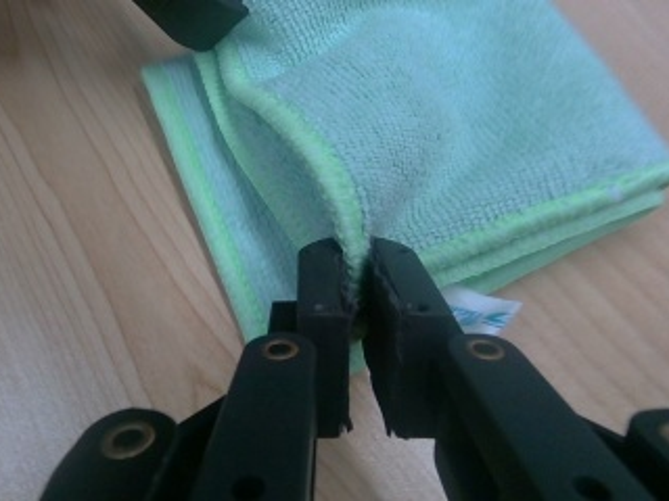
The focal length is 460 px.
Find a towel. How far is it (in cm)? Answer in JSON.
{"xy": [425, 124], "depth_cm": 11.6}
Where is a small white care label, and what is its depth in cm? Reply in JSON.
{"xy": [483, 314], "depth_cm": 10.8}
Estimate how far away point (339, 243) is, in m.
0.09
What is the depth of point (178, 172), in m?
0.14
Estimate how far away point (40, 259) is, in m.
0.13
